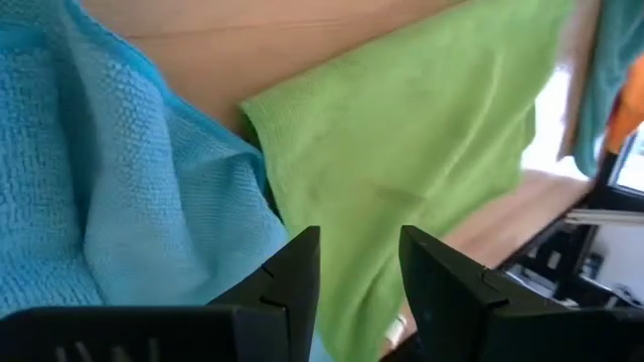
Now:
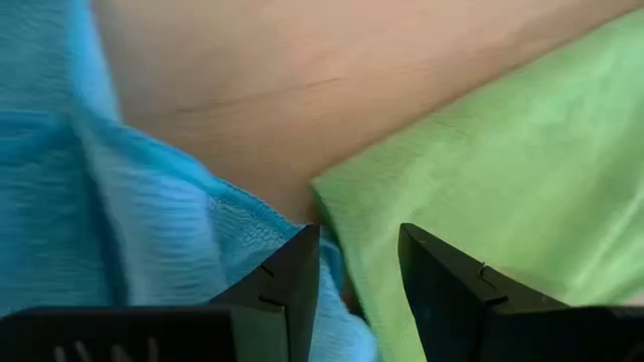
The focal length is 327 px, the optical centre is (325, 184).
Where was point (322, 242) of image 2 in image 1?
[245, 151]
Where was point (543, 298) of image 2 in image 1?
on the gripper
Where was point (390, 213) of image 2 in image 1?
[297, 133]
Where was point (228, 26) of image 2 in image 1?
out of view
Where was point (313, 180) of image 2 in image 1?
[241, 103]
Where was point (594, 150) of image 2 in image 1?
[442, 101]
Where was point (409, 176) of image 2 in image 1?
[310, 106]
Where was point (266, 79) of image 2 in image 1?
[199, 18]
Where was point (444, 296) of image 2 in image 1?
on the gripper
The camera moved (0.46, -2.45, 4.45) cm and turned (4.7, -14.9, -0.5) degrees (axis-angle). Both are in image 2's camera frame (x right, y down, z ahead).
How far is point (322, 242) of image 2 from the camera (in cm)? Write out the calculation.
In image 1: (245, 151)
Lens distortion: small
With the camera's turn undone = (245, 151) rotated by (-4.7, 14.9, 0.5) degrees = (332, 178)
Disparity in y = 178 - 242 = -64 px
Pixels from centre = 178 - 184 = -6 px
Depth = (focal length · move down - pixels from centre · move ahead) / disparity = (327 · (-2.45) - (-6) · 4.45) / (-64) = (-801.15 - (-26.7)) / (-64) = -774.45 / (-64) = 12.1 cm
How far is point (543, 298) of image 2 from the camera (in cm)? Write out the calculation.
In image 1: it moves with the camera, so can't triangulate
Estimated depth ≈ 6.2 cm
